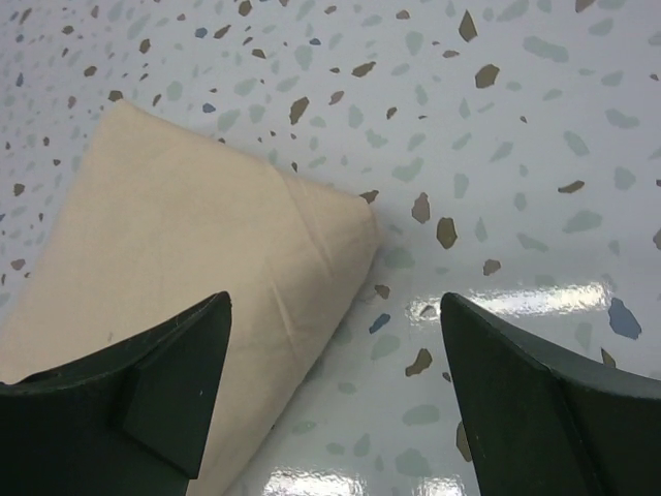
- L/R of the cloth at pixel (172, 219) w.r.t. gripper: left
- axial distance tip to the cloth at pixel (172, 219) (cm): 9
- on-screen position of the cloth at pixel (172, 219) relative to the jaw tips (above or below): above
